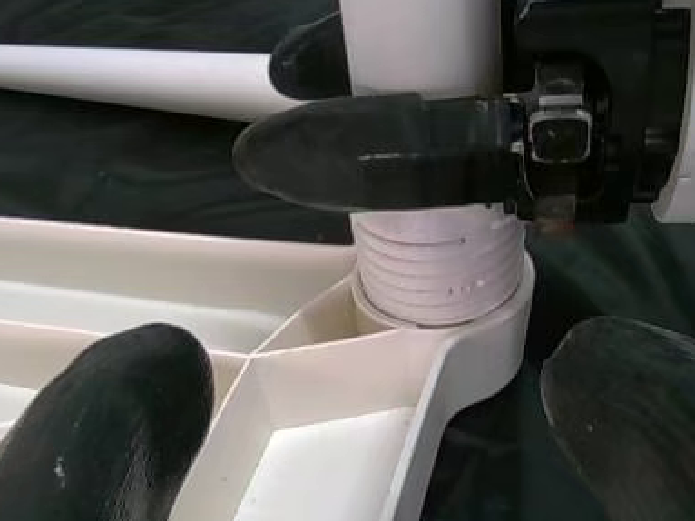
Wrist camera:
Out of the surface at column 414, row 39 and the surface at column 398, row 293, closest to the camera is the surface at column 414, row 39.
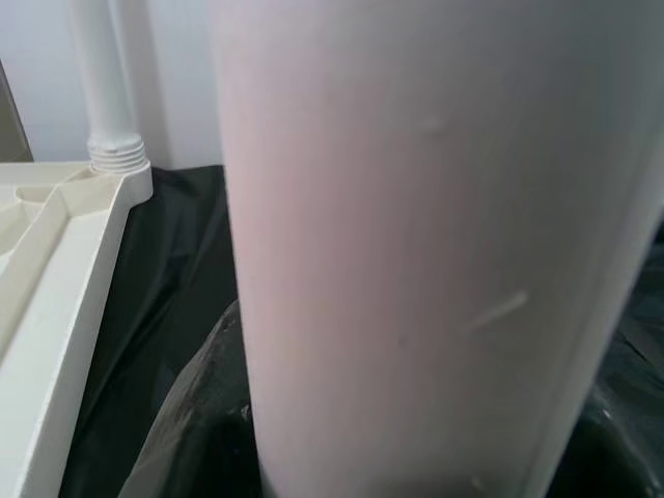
Out of the surface at column 137, row 109 and the surface at column 161, row 225, closest to the camera is the surface at column 161, row 225.
